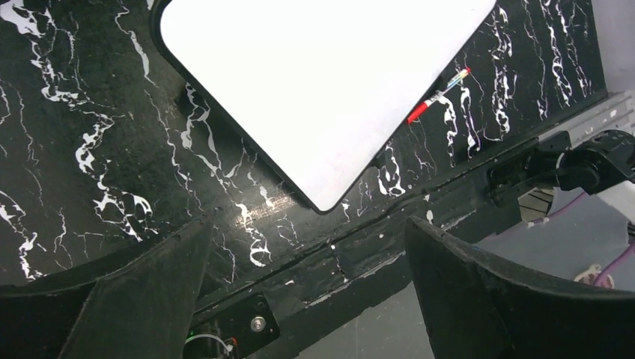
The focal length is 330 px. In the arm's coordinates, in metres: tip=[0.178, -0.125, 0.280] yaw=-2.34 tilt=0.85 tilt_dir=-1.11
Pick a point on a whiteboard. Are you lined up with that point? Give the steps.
Whiteboard: pixel (318, 70)
Spot straight below the gripper: (232, 179)
Gap right in the image ~ 0.063 m
Gap up in the image ~ 0.107 m
Image right, in the arm's axes = (cos(yaw), sin(yaw)) = (cos(-2.34), sin(-2.34)) = (-0.696, -0.718)
Image up, in the arm's axes = (-sin(yaw), cos(yaw)) = (0.718, -0.696)
Move = gap right * image right + gap up * image up = 0.063 * (-0.696, -0.718) + 0.107 * (0.718, -0.696) = (0.033, -0.120) m
New position = tip + move = (0.178, -0.125) + (0.033, -0.120) = (0.211, -0.245) m
Distance to move = sqrt(0.033**2 + (-0.120)**2) = 0.124 m
Lined up (within 0.02 m)? 0.124 >= 0.02, so no
